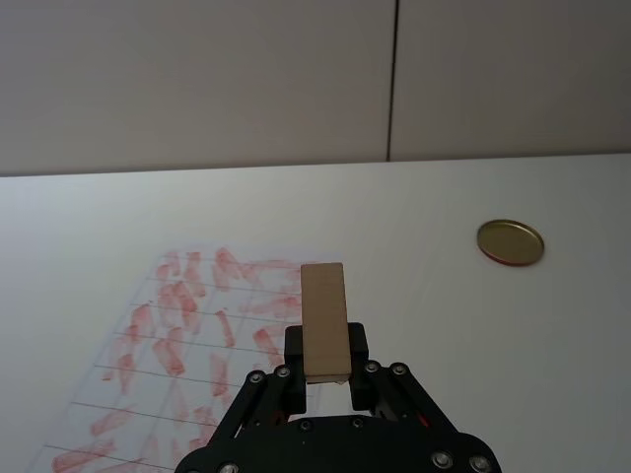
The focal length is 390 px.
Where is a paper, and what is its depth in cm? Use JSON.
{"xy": [197, 325], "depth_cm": 35.5}
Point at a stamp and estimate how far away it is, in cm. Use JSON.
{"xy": [325, 321], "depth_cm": 15.9}
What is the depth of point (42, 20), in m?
0.42
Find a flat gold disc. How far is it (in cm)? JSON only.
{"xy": [510, 241], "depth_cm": 39.7}
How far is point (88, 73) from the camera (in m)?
0.46
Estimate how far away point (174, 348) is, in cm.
33.9
